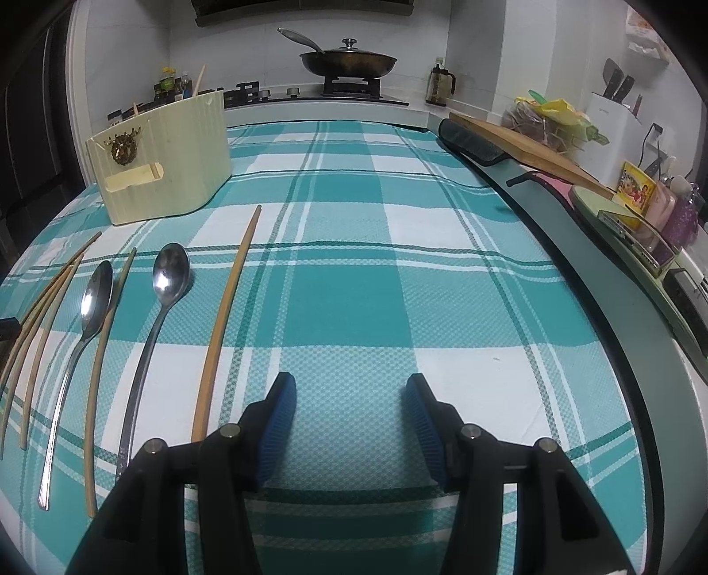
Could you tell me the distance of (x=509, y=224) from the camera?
26.4 cm

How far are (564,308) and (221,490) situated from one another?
0.251 meters

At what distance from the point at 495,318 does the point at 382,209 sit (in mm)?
151

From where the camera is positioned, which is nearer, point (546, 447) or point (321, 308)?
point (546, 447)

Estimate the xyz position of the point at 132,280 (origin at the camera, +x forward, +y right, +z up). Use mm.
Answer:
(175, -184, 22)

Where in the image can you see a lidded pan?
(349,61)

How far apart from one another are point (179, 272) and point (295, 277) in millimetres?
84

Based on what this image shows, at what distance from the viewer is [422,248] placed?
0.214m

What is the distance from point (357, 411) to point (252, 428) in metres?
0.057

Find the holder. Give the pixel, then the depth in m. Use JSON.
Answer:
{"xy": [173, 163], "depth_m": 0.199}

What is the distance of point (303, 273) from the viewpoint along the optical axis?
18.6 cm

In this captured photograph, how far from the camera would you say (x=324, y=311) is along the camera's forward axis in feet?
0.539

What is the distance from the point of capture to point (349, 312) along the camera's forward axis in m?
0.165

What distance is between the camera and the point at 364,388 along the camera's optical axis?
0.132m

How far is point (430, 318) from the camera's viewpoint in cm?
16.4

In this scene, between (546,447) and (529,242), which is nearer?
(546,447)

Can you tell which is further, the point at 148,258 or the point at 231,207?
the point at 231,207

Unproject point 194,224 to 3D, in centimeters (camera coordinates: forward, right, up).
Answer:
(23.1, -15.4, 8.1)

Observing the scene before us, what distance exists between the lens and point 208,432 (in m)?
0.109
